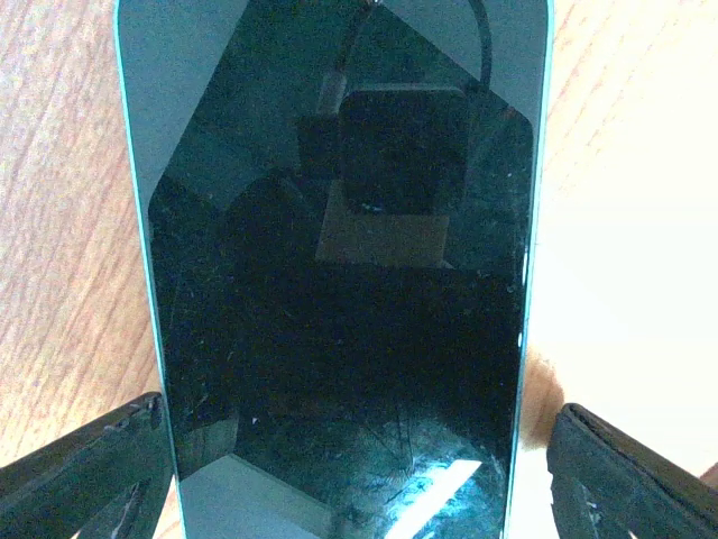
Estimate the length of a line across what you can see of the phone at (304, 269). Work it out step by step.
Real size ≈ 7.1 cm
Edges: (147, 269), (530, 269)
Size in pixels = 530 − 147 = 383 px
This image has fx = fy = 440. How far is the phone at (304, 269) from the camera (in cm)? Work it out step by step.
Distance = focal length × real size / size in pixels = 440 × 7.1 / 383 = 8.2 cm
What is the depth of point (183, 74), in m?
0.07
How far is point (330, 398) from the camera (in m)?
0.09
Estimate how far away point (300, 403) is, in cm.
8.8
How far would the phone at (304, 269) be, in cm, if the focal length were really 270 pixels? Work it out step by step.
Distance = focal length × real size / size in pixels = 270 × 7.1 / 383 = 5.0 cm
